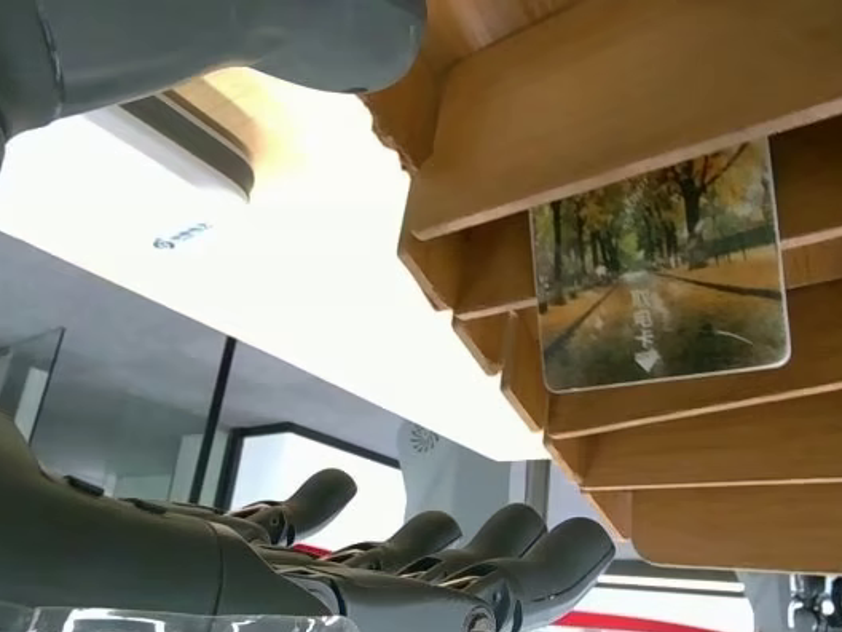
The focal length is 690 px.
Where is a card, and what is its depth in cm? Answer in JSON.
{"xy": [656, 254], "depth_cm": 13.7}
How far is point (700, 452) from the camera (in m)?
0.19
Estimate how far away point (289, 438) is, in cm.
382.0
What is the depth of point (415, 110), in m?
0.17
